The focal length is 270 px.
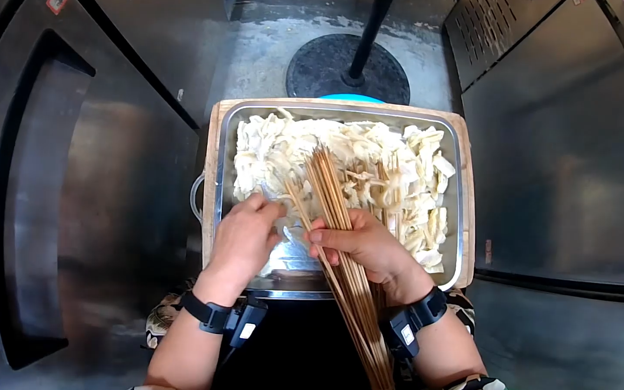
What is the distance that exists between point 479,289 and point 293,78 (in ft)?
2.861

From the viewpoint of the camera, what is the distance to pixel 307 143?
0.411 meters

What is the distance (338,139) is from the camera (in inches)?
16.07

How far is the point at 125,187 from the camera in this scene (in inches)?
13.89

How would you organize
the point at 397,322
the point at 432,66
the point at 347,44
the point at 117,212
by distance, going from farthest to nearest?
the point at 432,66
the point at 347,44
the point at 117,212
the point at 397,322

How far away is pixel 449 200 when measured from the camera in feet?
1.360

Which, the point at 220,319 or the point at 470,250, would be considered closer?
the point at 220,319

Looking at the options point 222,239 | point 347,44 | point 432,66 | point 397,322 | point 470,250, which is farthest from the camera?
point 432,66

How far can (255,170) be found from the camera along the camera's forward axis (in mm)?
398

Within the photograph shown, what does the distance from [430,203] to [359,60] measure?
0.485m

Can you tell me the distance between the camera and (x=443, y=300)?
27.3cm

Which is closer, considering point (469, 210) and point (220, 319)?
point (220, 319)

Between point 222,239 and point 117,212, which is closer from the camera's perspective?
point 222,239

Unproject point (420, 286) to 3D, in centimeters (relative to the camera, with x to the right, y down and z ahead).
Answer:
(12.5, 10.3, 27.5)

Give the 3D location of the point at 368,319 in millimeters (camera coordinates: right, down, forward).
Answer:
(71, 155, 303)

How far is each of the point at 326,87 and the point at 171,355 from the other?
2.577 ft

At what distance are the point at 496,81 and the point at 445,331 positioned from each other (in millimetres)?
694

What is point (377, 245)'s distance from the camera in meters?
0.281

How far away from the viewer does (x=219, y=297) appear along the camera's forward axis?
26.5 cm

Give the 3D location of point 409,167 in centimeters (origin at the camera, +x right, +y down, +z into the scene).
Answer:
(15.9, -4.5, 41.4)

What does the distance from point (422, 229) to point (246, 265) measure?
0.278 meters

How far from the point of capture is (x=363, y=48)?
63.5 cm

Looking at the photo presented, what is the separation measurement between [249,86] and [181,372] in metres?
0.813
